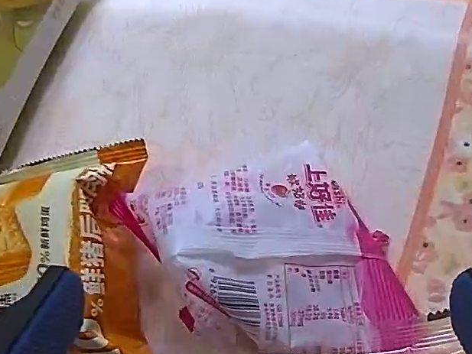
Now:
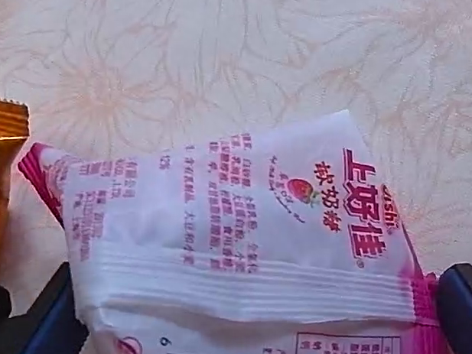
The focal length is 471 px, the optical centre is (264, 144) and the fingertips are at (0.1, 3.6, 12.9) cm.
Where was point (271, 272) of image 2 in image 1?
[266, 233]
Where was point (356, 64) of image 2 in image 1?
[307, 109]
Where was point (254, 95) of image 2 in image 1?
[247, 141]
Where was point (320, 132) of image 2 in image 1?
[289, 156]
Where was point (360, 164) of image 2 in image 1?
[316, 171]
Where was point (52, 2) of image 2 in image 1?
[101, 104]
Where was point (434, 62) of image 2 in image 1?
[356, 97]
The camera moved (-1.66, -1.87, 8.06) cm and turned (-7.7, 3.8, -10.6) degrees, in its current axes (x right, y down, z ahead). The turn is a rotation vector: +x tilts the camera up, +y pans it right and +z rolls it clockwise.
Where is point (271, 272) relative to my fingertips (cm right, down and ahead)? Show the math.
In image 1: (266, 233)
Lens distortion: small
Without the rotation = (266, 233) rotated by (7.7, -3.8, 10.6) degrees = (225, 165)
Parallax in y = 165 - 272 = -107 px
Pixels from centre = 165 - 144 = 21 px
Depth = (focal length · move down - pixels from centre · move ahead) / parallax = (471 · (-1.87) - 21 · 8.06) / (-107) = (-880.77 - 169.26) / (-107) = -1050.03 / (-107) = 9.8 cm
Right of the camera = (x - centre x) · depth / focal length = (271 - 264) · 9.8 / 471 = 0.1 cm
Down from the camera = (y - centre y) · depth / focal length = (272 - 144) · 9.8 / 471 = 2.7 cm
From the fingertips = (right, down, depth) - fingertips = (0.1, 2.7, 9.8) - (0.1, 3.6, 12.9) = (0.0, -0.9, -3.1) cm
Between the fingers? maybe
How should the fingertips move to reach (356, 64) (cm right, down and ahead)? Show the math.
In image 1: (307, 109)
Lens distortion: small
Without the rotation = (307, 109) rotated by (7.7, -3.8, 10.6) degrees = (288, 51)
Parallax in x = 288 - 356 = -68 px
Pixels from centre = 288 - 264 = 24 px
Depth = (focal length · move right - pixels from centre · move ahead) / parallax = (471 · (-1.66) - 24 · 8.06) / (-68) = (-781.86 - 193.44) / (-68) = -975.3 / (-68) = 14.3 cm
Right of the camera = (x - centre x) · depth / focal length = (356 - 264) · 14.3 / 471 = 2.8 cm
Down from the camera = (y - centre y) · depth / focal length = (64 - 144) · 14.3 / 471 = -2.4 cm
From the fingertips = (right, down, depth) - fingertips = (2.8, -2.4, 14.3) - (0.1, 3.6, 12.9) = (2.7, -6.0, 1.4) cm
Between the fingers? no
